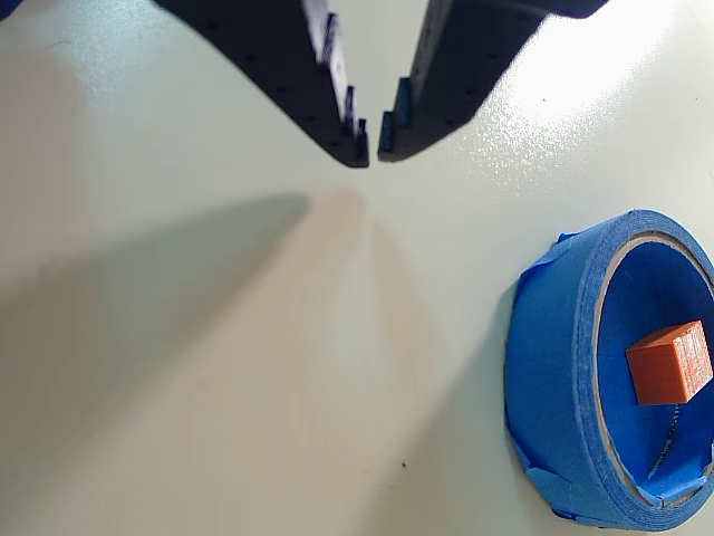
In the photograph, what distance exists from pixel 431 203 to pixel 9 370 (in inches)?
3.06

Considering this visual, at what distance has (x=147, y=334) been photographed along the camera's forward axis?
0.354 ft

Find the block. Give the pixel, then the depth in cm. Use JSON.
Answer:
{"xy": [669, 362], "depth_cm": 17.4}

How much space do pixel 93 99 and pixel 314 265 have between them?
0.039 m

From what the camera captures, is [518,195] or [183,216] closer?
[183,216]

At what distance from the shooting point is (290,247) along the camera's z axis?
0.137 m

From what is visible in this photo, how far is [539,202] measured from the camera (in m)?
0.172

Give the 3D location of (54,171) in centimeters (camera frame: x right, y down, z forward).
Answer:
(-3.7, -0.9, 11.6)

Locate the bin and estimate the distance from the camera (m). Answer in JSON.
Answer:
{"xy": [558, 369], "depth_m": 0.155}

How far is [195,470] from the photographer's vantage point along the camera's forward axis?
0.404ft

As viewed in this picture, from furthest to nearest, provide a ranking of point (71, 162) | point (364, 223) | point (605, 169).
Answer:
point (605, 169) > point (364, 223) > point (71, 162)

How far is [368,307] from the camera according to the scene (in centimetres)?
14.5

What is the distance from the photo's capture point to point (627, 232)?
167 millimetres

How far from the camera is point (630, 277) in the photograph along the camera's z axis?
0.181m

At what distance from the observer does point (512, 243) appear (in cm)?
16.7

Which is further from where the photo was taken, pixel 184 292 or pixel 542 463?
pixel 542 463

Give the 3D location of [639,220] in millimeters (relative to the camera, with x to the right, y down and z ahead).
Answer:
(49, -5, 170)

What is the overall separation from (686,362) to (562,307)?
34mm
